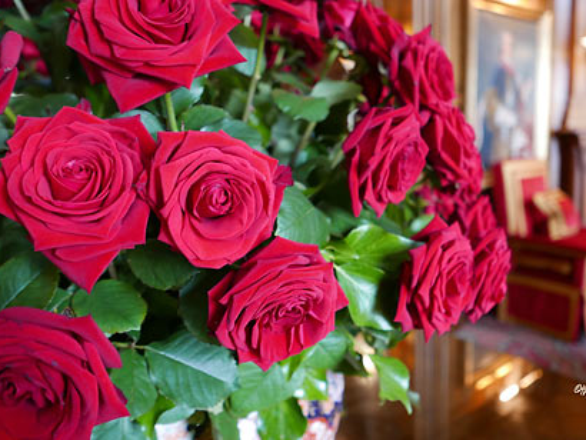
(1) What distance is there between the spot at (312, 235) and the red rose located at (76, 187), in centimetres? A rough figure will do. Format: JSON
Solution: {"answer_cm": 18}
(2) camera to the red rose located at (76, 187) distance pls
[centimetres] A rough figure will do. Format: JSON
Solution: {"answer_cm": 42}
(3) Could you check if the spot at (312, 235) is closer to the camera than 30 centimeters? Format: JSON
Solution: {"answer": false}
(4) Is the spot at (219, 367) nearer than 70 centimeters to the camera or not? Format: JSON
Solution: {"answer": true}
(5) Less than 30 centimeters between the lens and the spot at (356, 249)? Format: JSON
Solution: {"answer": false}
